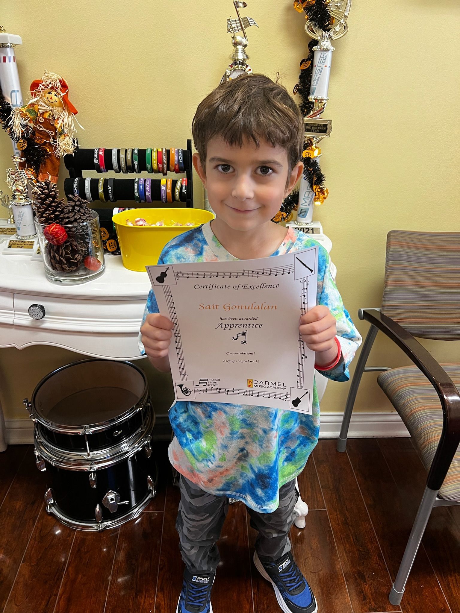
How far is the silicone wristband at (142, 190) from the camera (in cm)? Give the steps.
Opposite edges: (141, 178), (142, 202)
Real size ~ 6.6 cm
Size in pixels = sqrt((142 - 141)**2 + (202 - 178)**2) = 24 px
Focal length ~ 420 px
Depth = focal length * real size / size in pixels = 420 * 6.6 / 24 = 115.5 cm
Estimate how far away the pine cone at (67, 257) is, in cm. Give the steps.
Opposite edges: (46, 252), (84, 252)
Real size ~ 9.3 cm
Size in pixels = 84 - 46 = 38 px
Depth = focal length * real size / size in pixels = 420 * 9.3 / 38 = 102.8 cm
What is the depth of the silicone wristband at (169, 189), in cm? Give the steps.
Opposite edges: (168, 178), (169, 203)
Real size ~ 6.8 cm
Size in pixels = sqrt((169 - 168)**2 + (203 - 178)**2) = 25 px
Depth = focal length * real size / size in pixels = 420 * 6.8 / 25 = 114.2 cm
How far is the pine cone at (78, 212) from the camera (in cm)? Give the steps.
Opposite edges: (60, 216), (92, 216)
Real size ~ 7.8 cm
Size in pixels = 92 - 60 = 32 px
Depth = focal length * real size / size in pixels = 420 * 7.8 / 32 = 102.4 cm
